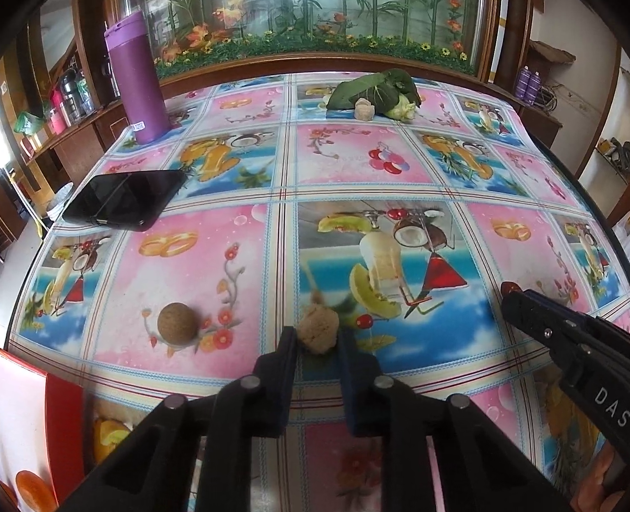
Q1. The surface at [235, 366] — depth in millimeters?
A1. approximately 117 millimeters

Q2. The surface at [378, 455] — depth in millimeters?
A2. approximately 88 millimeters

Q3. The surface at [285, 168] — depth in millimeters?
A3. approximately 218 millimeters

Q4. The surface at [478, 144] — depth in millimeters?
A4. approximately 277 millimeters

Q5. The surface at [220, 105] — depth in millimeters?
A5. approximately 344 millimeters

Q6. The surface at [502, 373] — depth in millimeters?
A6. approximately 106 millimeters

